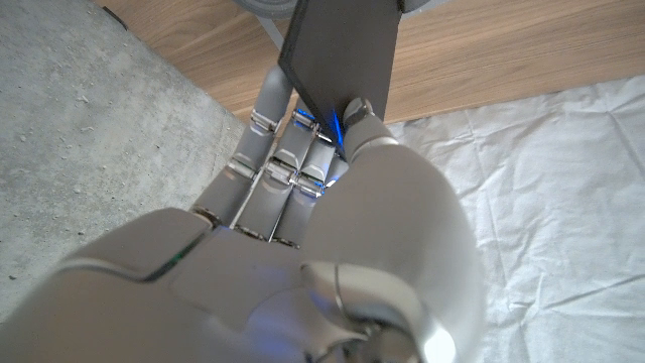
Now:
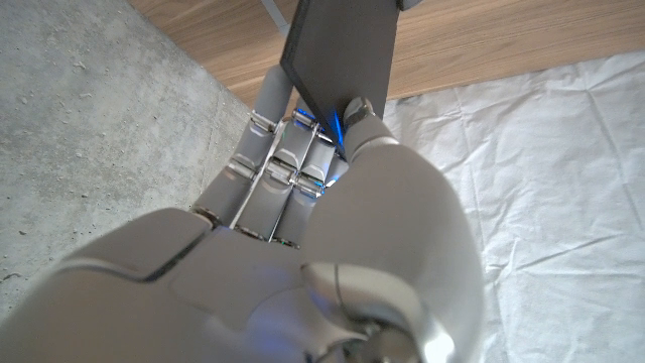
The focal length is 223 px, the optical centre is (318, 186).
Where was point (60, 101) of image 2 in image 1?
[61, 136]
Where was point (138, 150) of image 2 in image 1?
[139, 181]
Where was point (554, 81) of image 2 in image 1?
[572, 102]
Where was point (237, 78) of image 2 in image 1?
[242, 103]
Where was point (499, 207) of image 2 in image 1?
[520, 237]
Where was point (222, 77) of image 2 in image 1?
[227, 102]
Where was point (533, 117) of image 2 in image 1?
[552, 141]
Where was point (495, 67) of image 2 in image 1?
[507, 89]
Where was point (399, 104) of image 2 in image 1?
[406, 126]
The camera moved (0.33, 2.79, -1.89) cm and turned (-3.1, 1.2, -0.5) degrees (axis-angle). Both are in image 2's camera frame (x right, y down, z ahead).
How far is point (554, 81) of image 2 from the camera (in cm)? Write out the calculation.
Same point in image 1: (572, 102)
Lens distortion: small, but non-square pixels can throw off triangulation
Depth ≈ 43.1 cm
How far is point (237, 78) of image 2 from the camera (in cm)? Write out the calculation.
Same point in image 1: (242, 103)
Lens distortion: small, but non-square pixels can throw off triangulation
Depth ≈ 53.1 cm
